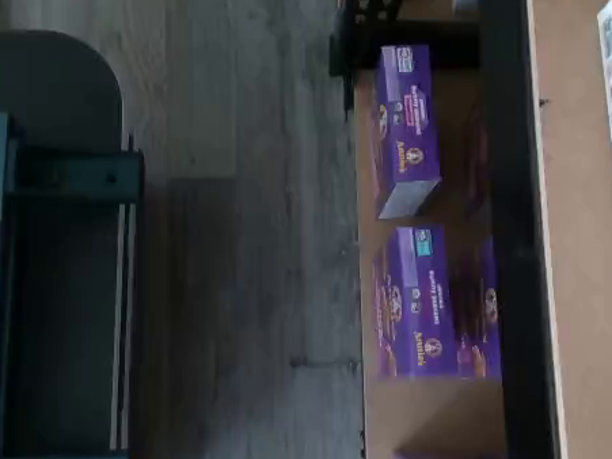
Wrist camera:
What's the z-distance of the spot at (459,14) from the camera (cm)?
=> 100.0cm
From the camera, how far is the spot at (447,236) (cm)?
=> 96.2cm
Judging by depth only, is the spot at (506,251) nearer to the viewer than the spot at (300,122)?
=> yes
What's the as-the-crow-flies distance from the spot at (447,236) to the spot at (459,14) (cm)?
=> 28.0cm
